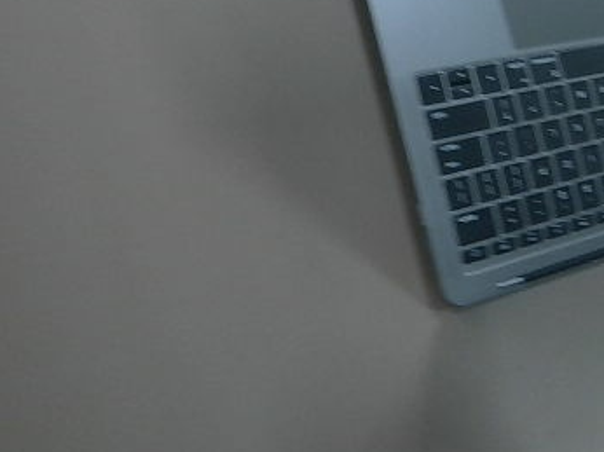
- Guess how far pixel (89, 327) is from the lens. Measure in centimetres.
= 33.4
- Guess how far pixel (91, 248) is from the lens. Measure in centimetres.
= 33.8
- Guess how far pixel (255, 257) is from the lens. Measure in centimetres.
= 36.9
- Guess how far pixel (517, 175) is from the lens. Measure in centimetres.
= 43.0
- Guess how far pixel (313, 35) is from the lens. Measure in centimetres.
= 39.8
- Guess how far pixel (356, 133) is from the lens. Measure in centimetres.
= 40.1
